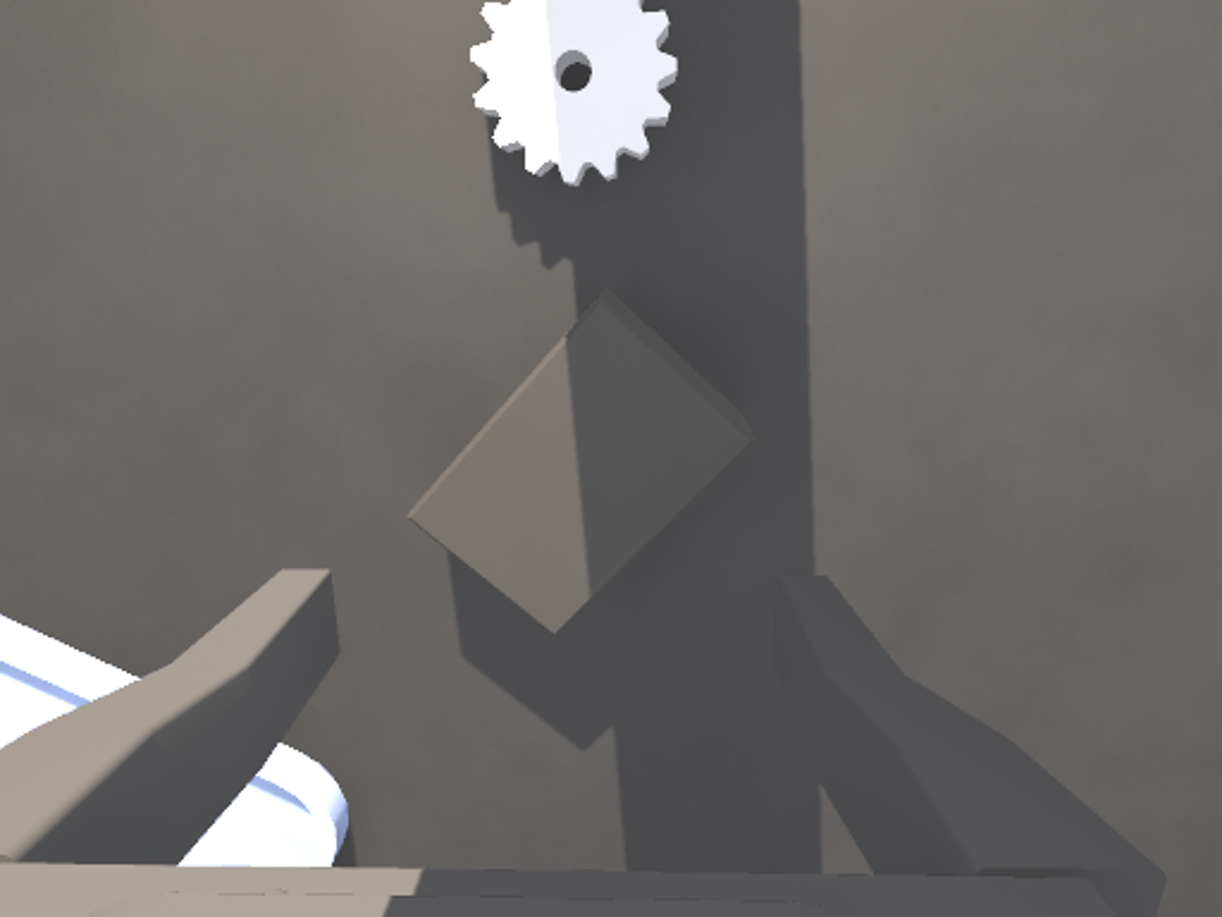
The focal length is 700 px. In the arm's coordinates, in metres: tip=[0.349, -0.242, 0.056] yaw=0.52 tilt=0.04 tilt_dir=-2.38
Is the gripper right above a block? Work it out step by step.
Block: at (583, 466)
Spot straight below the gripper: (585, 482)
Error right in the picture ≈ -0.001 m
Error up in the picture ≈ 0.005 m
Picture right, in the arm's axes = (cos(yaw), sin(yaw)) = (cos(0.52), sin(0.52)) = (0.868, 0.497)
Picture up, in the arm's axes = (-sin(yaw), cos(yaw)) = (-0.497, 0.868)
Move = error right × picture right + error up × picture up = -0.001 × (0.868, 0.497) + 0.005 × (-0.497, 0.868) = (-0.003, 0.004) m
Goal = tip + move = (0.349, -0.242) + (-0.003, 0.004) = (0.346, -0.238) m
Length of the move = √((-0.003)² + 0.004²) = 0.005 m
Lined up (within 0.02 m)? 0.005 < 0.02, so yes
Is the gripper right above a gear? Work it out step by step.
Gear: at (590, 113)
Spot straight below the gripper: (585, 482)
Error right in the picture ≈ -0.001 m
Error up in the picture ≈ 0.094 m
Picture right, in the arm's axes = (cos(yaw), sin(yaw)) = (cos(0.52), sin(0.52)) = (0.868, 0.497)
Picture up, in the arm's axes = (-sin(yaw), cos(yaw)) = (-0.497, 0.868)
Move = error right × picture right + error up × picture up = -0.001 × (0.868, 0.497) + 0.094 × (-0.497, 0.868) = (-0.048, 0.081) m
Goal = tip + move = (0.349, -0.242) + (-0.048, 0.081) = (0.301, -0.161) m
Length of the move = √((-0.048)² + 0.081²) = 0.094 m
Lined up (within 0.02 m)? 0.094 ≥ 0.02, so no
